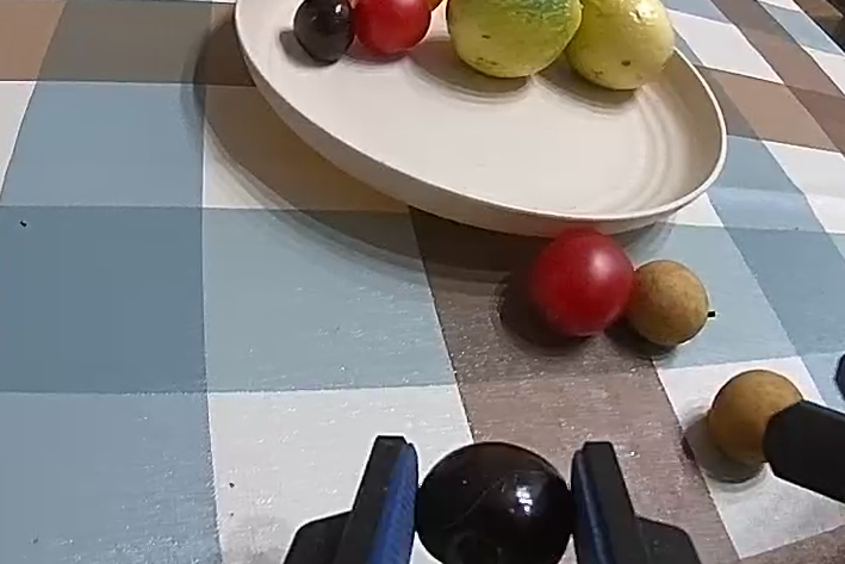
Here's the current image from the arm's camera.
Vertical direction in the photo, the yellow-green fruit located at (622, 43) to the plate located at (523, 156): down.
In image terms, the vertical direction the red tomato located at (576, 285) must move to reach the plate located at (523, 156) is up.
